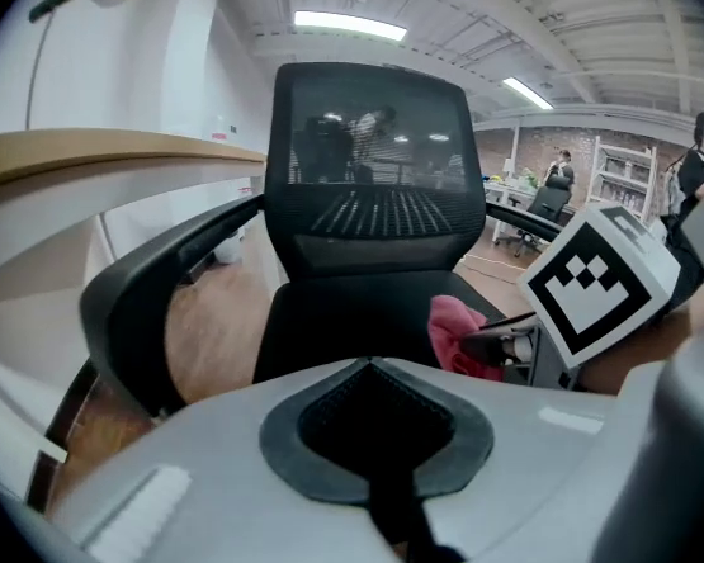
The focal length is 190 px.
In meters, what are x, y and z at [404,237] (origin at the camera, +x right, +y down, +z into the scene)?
(0.119, -0.101, 0.421)

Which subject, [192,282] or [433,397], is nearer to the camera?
[433,397]

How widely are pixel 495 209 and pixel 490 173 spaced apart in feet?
17.003

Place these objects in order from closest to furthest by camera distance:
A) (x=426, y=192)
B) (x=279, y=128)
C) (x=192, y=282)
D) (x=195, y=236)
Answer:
1. (x=195, y=236)
2. (x=279, y=128)
3. (x=426, y=192)
4. (x=192, y=282)

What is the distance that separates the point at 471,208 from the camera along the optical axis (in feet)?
1.243

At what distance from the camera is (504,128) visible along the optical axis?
291.8cm

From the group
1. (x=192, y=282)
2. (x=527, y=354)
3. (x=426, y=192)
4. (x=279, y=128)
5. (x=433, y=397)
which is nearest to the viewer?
(x=433, y=397)

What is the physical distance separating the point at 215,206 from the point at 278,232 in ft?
5.285

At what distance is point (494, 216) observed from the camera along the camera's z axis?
367 millimetres

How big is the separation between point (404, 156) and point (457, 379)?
42.3cm

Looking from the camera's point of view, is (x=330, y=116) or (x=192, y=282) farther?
(x=192, y=282)

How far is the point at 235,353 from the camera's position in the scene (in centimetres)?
77.1

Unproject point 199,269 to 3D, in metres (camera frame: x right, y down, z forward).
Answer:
(-1.164, -0.073, 1.257)

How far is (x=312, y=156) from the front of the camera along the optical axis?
1.066ft

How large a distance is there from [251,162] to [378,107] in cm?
41.1

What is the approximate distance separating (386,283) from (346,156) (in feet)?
0.970

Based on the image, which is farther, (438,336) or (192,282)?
(192,282)

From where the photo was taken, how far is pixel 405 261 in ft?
1.546

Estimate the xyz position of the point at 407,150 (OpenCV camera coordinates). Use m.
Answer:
(0.119, -0.285, 0.349)

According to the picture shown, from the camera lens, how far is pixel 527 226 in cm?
28.4

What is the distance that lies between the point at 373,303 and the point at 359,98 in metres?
0.458

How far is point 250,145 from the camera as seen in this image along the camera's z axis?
2.593 meters

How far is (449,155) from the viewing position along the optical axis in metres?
0.353
